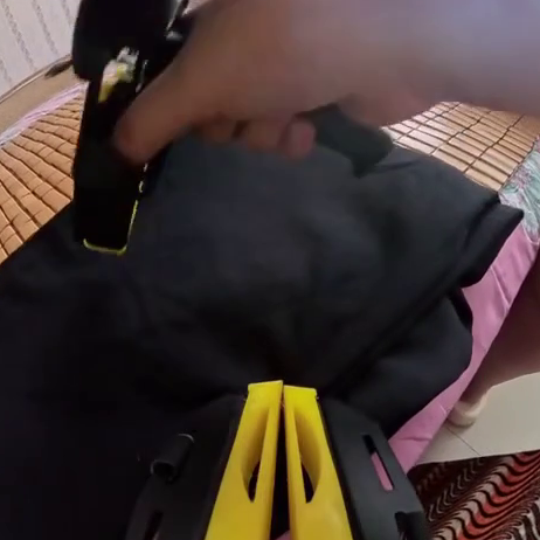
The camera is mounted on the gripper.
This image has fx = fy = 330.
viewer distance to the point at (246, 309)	0.202 meters
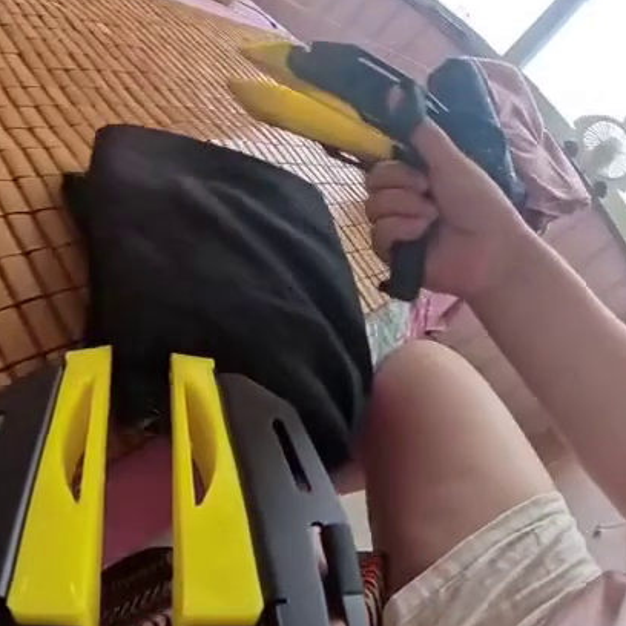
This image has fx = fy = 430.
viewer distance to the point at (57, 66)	0.453 meters
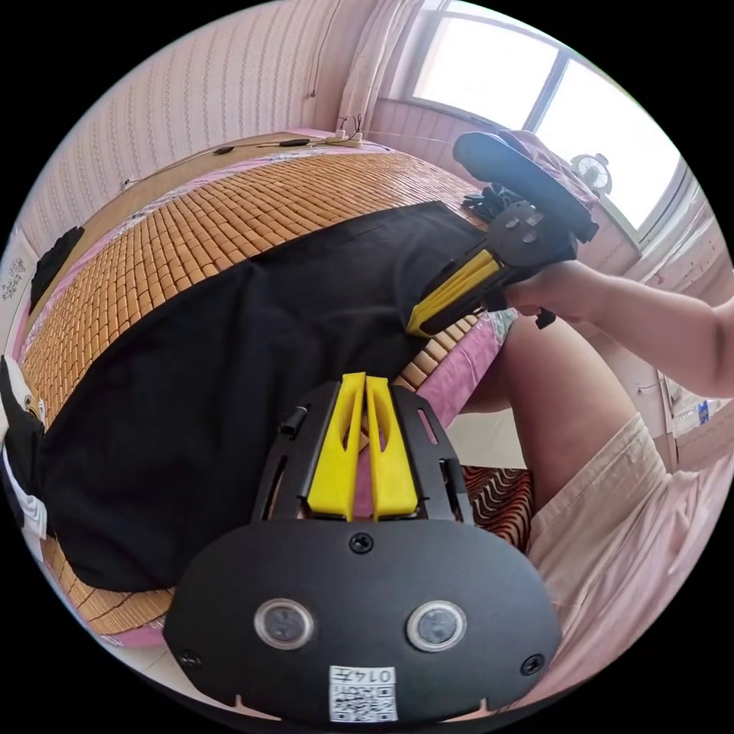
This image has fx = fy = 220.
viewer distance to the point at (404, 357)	0.255 meters
